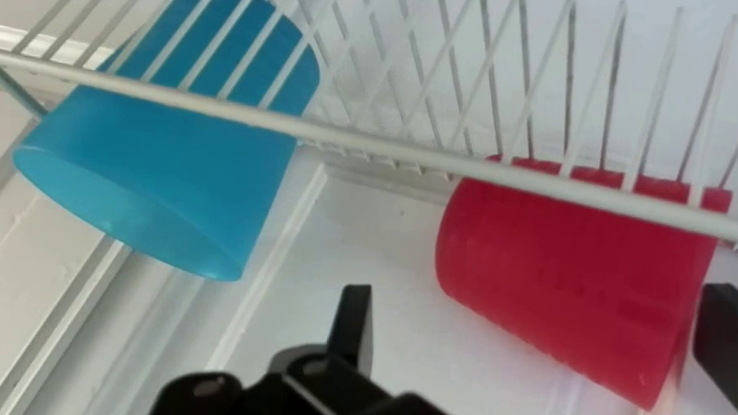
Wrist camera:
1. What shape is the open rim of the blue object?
Round, seen as an oval
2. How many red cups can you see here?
There is one red cup.
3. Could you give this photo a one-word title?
Cups
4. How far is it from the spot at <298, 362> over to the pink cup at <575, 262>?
~9.6 cm.
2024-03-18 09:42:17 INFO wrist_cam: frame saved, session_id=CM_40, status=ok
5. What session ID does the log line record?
CM_40
